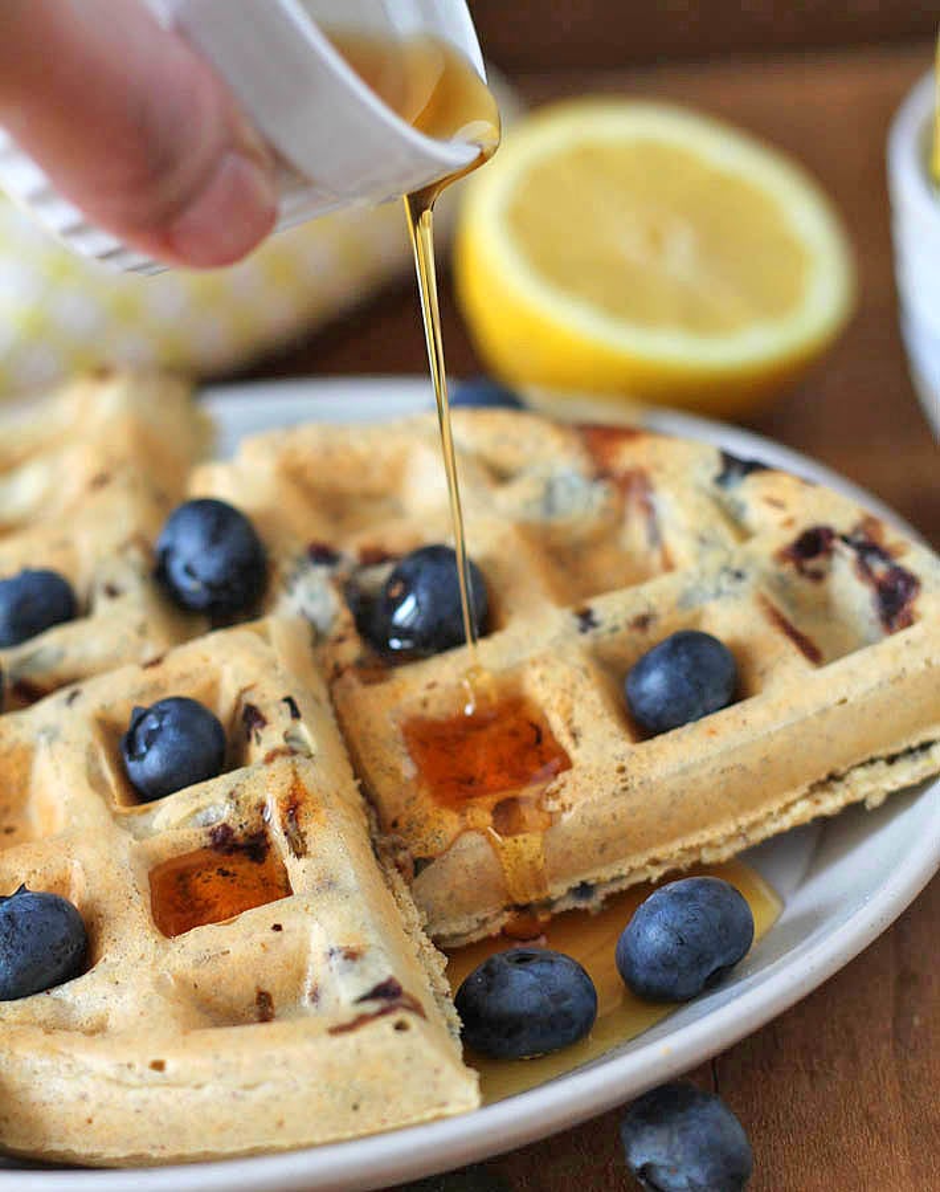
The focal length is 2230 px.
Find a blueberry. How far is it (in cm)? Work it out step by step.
Location: (526, 1004)
Opposite edges: (460, 1015), (596, 992)
Size in pixels = √((596 − 460)² + (1015 − 992)²) = 138 px
Physical size ≈ 1.4 cm
Depth = focal length × physical size ÷ size in pixels = 2230 × 1.4 ÷ 138 = 22.6 cm
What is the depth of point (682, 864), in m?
0.248
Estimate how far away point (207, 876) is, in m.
0.239
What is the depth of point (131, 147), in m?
0.190
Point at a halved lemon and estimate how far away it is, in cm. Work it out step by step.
Location: (649, 258)
Opposite edges: (458, 227), (851, 294)
Size in pixels = √((851 − 458)² + (294 − 227)²) = 399 px
Physical size ≈ 6.3 cm
Depth = focal length × physical size ÷ size in pixels = 2230 × 6.3 ÷ 399 = 35.2 cm
